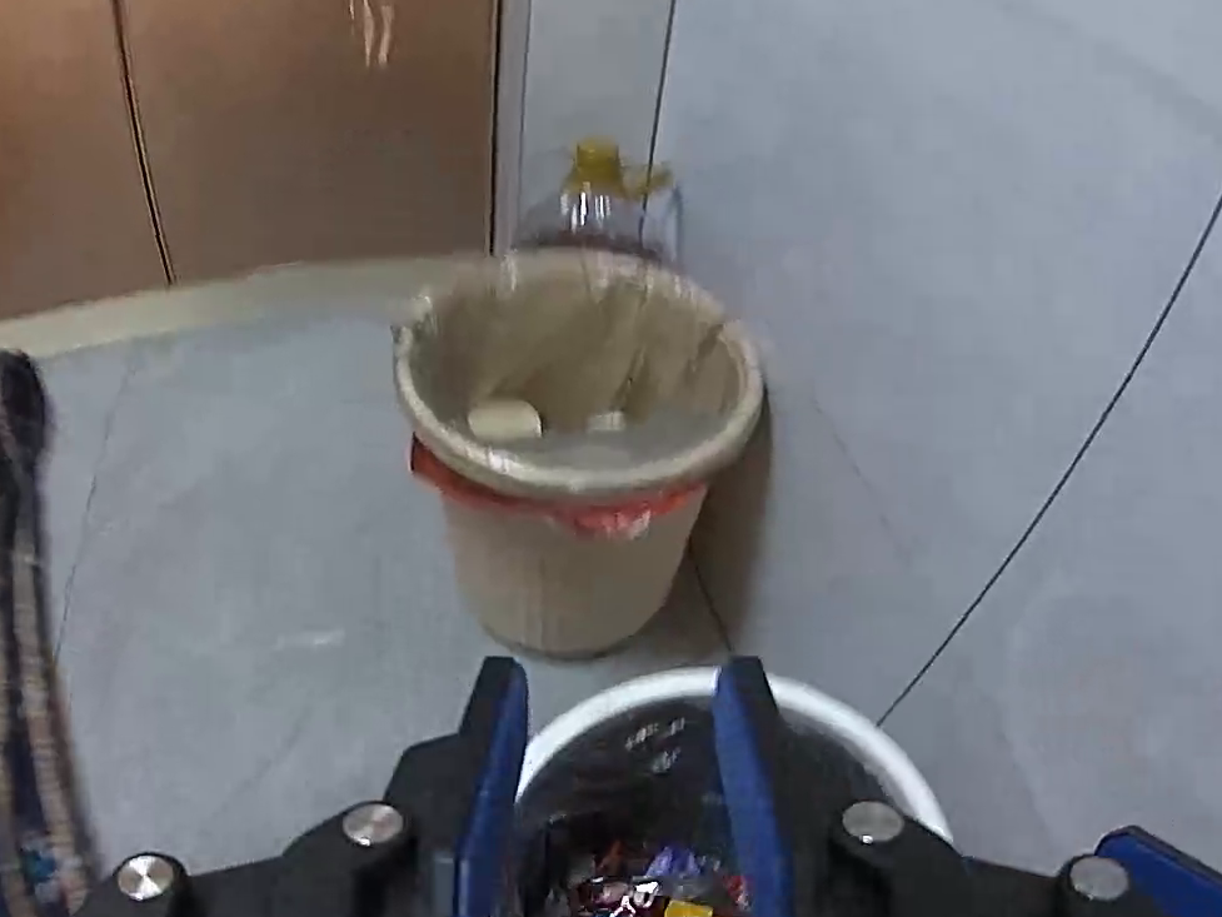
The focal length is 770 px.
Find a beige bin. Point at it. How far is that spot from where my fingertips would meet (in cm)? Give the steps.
Where the fingertips would meet: pixel (622, 676), depth ~ 13.1 cm
Beige bin: pixel (567, 529), depth ~ 53.3 cm
Ahead = object depth - fingertip depth = 53.3 - 13.1 = 40.2 cm
Right of the fingertips ~ -3.9 cm
Down from the fingertips ~ 0.2 cm
Distance = sqrt(ahead**2 + right**2 + down**2) = sqrt(40.2**2 + (-3.9)**2 + 0.2**2) = 40.4 cm
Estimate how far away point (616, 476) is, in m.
0.485
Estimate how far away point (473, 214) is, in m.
0.973
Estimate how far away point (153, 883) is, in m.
0.063
